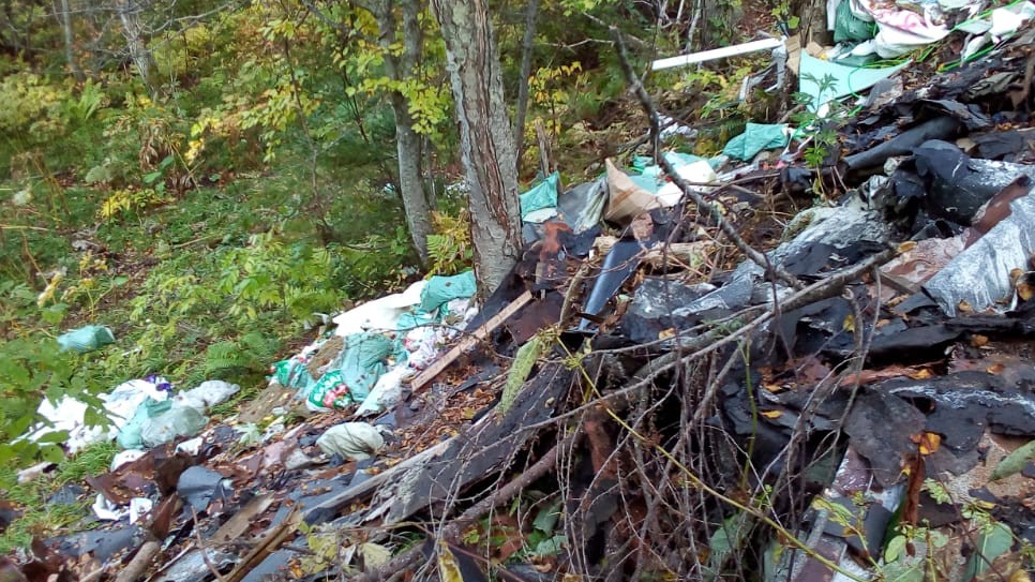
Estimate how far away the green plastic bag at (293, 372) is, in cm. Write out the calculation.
Edge pixels: (271, 377), (313, 377)
True size: about 27.2 cm
Apparent size = 313 - 271 = 42 px
Focal length: about 760 px
Depth = focal length * true size / apparent size = 760 * 27.2 / 42 = 492.2 cm
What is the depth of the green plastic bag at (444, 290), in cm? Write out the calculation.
Edge pixels: (420, 298), (476, 278)
True size: about 38.7 cm
Apparent size = sqrt((476 - 420)^2 + (298 - 278)^2) = 59 px
Depth = focal length * true size / apparent size = 760 * 38.7 / 59 = 498.5 cm
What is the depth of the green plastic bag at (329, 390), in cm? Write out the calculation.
Edge pixels: (305, 400), (354, 400)
True size: about 29.0 cm
Apparent size = 354 - 305 = 49 px
Depth = focal length * true size / apparent size = 760 * 29.0 / 49 = 449.8 cm
